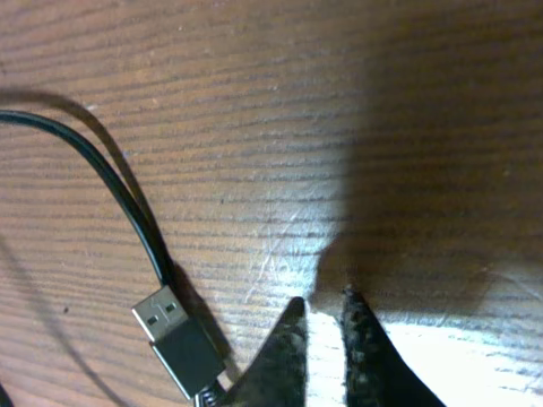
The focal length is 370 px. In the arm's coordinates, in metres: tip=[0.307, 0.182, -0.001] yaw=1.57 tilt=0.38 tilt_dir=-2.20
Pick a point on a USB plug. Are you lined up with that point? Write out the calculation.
USB plug: pixel (181, 344)
Going straight down, the gripper lands at: (328, 316)
Error right in the image ≈ -0.045 m
Error up in the image ≈ -0.013 m
Image right, in the arm's axes = (cos(yaw), sin(yaw)) = (cos(1.57), sin(1.57)) = (0.001, 1.000)
Image up, in the arm's axes = (-sin(yaw), cos(yaw)) = (-1.000, 0.001)
Move = error right × image right + error up × image up = -0.045 × (0.001, 1.000) + (-0.013) × (-1.000, 0.001) = (0.013, -0.045) m
Goal = tip + move = (0.307, 0.182) + (0.013, -0.045) = (0.320, 0.137) m
Distance to move = √(0.013² + (-0.045)²) = 0.047 m
Lined up (within 0.02 m)? 0.047 ≥ 0.02, so no
